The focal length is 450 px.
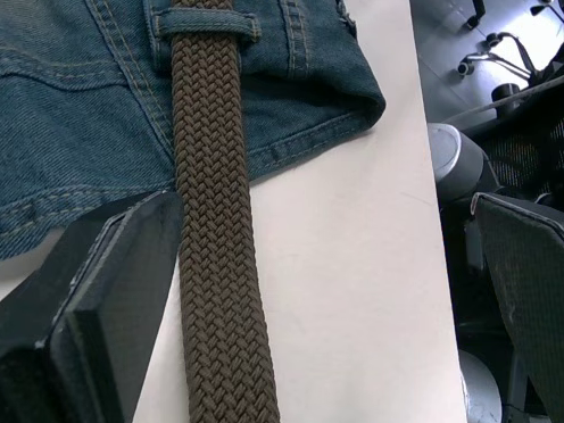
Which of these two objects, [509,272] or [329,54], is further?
[329,54]

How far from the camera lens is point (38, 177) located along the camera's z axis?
0.180m

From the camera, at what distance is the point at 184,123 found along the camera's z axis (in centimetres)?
20.4

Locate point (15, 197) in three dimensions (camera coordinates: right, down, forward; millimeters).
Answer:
(-101, -6, 174)

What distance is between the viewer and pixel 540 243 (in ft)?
0.244

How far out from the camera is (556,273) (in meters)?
0.070

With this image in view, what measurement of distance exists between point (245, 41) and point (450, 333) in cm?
18.7

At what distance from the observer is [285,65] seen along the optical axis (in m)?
0.235

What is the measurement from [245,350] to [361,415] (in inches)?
2.49

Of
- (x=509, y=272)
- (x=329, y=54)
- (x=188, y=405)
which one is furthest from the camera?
(x=329, y=54)

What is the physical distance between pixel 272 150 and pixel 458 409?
0.514ft

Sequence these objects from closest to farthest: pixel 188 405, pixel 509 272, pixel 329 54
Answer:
pixel 509 272
pixel 188 405
pixel 329 54

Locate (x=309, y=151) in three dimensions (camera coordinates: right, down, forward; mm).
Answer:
(15, -32, 241)

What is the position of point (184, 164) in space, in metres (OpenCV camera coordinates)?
(-0.042, -0.021, 0.198)

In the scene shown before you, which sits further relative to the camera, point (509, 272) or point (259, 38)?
point (259, 38)

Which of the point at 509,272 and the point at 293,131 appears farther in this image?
the point at 293,131

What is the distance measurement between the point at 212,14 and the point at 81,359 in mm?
198

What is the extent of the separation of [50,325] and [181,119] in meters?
0.157

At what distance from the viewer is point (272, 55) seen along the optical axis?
0.762 ft

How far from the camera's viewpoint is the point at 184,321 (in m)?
0.181

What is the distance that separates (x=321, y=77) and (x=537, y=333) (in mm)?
194

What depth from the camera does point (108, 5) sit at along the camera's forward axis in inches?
9.10

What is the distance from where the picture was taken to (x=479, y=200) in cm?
10.1
